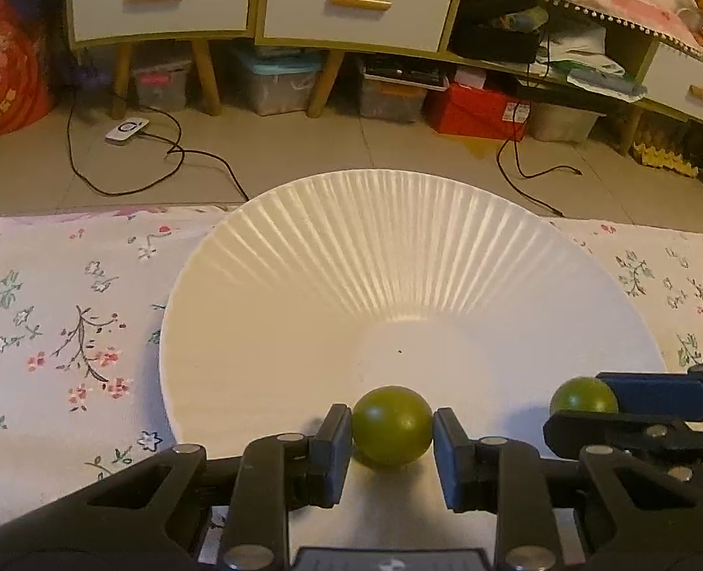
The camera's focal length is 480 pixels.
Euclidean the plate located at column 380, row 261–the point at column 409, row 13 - 82.3 centimeters
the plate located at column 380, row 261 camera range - 23.7 centimeters
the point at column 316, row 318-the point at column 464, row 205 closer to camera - the point at column 316, row 318
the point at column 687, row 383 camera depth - 14.3 centimeters
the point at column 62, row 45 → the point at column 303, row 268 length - 112.9 centimeters
